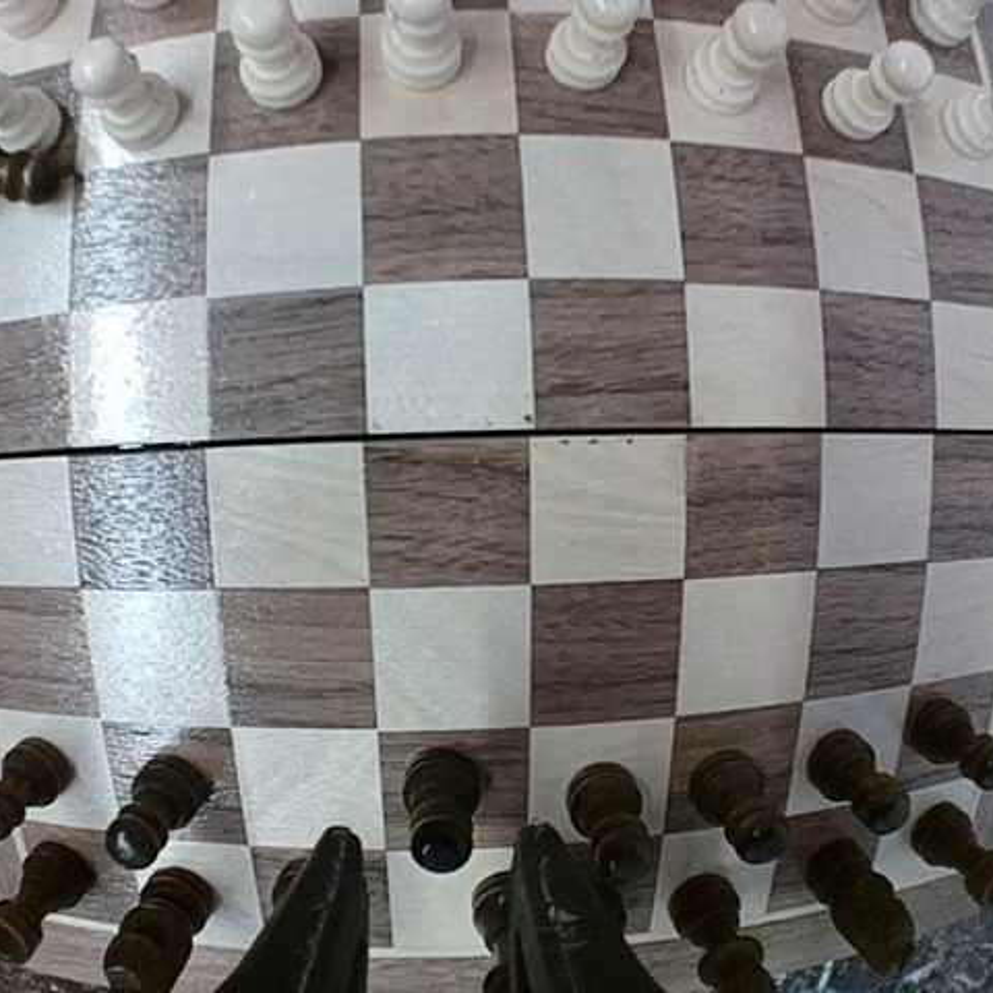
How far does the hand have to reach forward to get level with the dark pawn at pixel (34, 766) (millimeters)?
30mm
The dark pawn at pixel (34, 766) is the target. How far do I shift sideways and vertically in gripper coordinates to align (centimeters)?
8.8cm to the left and 2.2cm down
